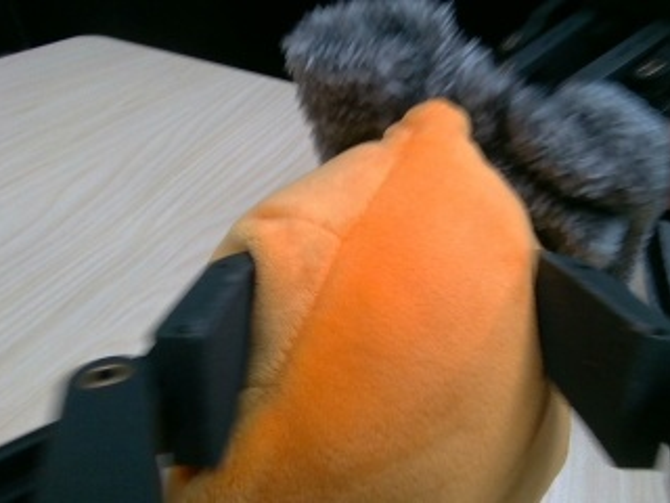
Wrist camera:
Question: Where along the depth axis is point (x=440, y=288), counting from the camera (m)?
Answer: Depth: 0.083 m.

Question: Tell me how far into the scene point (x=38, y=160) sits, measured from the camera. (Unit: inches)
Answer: That's 13.0 in.

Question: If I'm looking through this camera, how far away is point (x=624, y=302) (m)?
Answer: Around 0.072 m.

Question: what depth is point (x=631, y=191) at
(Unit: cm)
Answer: That's 11.1 cm.

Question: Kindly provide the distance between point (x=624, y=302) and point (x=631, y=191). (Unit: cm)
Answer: Roughly 5.3 cm in a straight line.

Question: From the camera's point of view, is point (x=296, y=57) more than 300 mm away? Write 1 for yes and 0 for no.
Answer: 0

